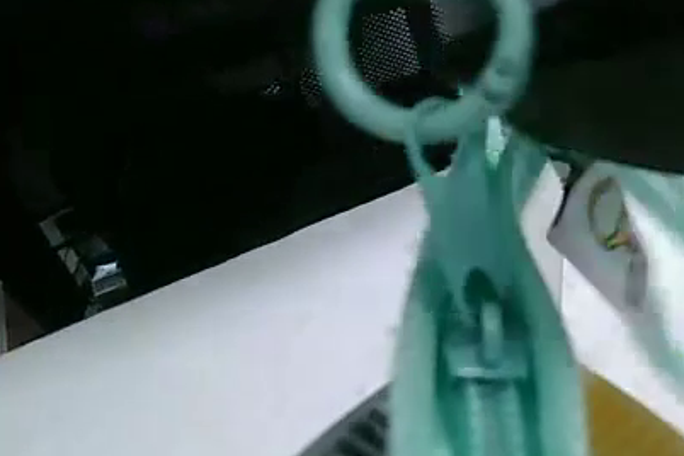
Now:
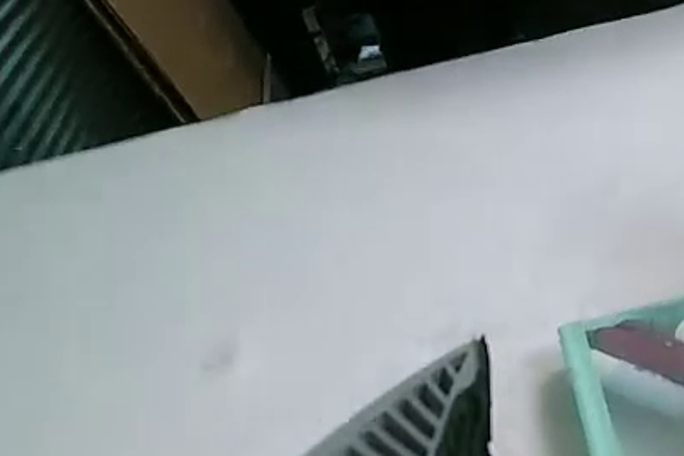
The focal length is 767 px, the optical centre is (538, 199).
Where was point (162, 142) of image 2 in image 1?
out of view
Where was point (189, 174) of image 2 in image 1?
out of view
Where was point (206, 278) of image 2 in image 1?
out of view
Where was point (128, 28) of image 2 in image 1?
out of view
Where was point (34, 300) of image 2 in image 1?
out of view
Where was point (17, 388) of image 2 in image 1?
out of view
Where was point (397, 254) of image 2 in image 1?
out of view
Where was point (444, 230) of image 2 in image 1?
out of view
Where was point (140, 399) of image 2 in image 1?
out of view
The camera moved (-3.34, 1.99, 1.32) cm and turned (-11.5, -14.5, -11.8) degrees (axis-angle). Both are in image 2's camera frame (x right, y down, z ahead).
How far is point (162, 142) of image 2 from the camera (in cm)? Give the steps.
Same point in image 1: out of view, so can't triangulate
Depth by eye ≈ 48.3 cm
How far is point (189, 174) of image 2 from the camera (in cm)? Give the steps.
Same point in image 1: out of view, so can't triangulate
Depth by eye ≈ 45.2 cm
